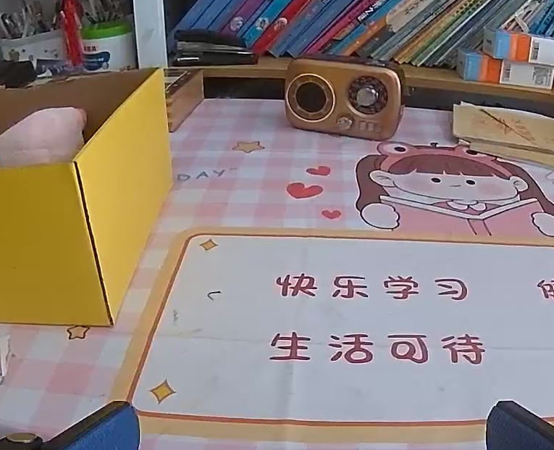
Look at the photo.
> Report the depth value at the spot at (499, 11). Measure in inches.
In camera coordinates, the spot at (499, 11) has a depth of 28.7 in.
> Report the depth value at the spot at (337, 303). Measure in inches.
In camera coordinates, the spot at (337, 303) has a depth of 14.1 in.
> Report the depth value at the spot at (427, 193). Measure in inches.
In camera coordinates, the spot at (427, 193) has a depth of 19.7 in.
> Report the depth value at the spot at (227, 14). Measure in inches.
In camera coordinates, the spot at (227, 14) has a depth of 31.1 in.
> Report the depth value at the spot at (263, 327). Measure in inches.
In camera coordinates, the spot at (263, 327) has a depth of 13.4 in.
